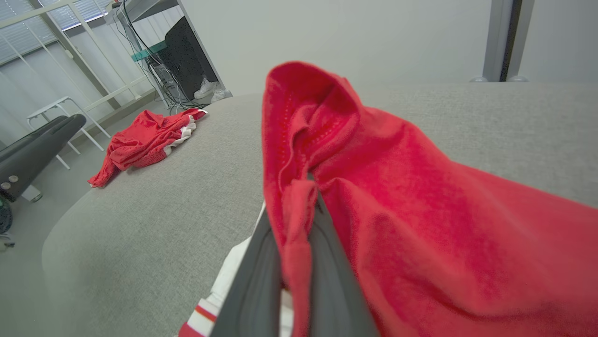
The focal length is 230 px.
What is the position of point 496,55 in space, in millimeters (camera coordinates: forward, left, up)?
(457, -419, 234)

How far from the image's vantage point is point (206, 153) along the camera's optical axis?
34.8 cm

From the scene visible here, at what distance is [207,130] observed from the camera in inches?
16.84

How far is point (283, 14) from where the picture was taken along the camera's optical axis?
0.664m

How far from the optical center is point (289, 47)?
73.0cm

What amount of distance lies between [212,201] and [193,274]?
0.264ft

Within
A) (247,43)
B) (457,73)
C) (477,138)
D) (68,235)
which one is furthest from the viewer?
(247,43)

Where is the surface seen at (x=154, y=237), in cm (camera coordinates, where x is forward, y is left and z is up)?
(24.6, 15.4, -7.6)

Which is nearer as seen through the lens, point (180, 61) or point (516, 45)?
point (516, 45)

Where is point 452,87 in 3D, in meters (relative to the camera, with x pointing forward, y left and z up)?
(0.293, -0.204, 0.105)

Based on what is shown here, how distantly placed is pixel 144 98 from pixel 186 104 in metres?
1.079

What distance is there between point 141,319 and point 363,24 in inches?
26.75

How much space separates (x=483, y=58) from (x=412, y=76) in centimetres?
14.8

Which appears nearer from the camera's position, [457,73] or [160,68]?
[457,73]

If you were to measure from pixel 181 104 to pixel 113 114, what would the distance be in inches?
42.04

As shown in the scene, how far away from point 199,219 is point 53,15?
3.104 m

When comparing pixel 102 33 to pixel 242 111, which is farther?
pixel 102 33

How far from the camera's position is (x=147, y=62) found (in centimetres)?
182.8

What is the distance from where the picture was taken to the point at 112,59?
2.400m

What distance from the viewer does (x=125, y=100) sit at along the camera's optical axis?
2619 millimetres

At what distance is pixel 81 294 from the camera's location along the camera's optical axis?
0.228 metres

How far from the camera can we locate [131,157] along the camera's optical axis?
0.371 meters

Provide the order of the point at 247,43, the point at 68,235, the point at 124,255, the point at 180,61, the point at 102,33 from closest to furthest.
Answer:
the point at 124,255, the point at 68,235, the point at 247,43, the point at 180,61, the point at 102,33
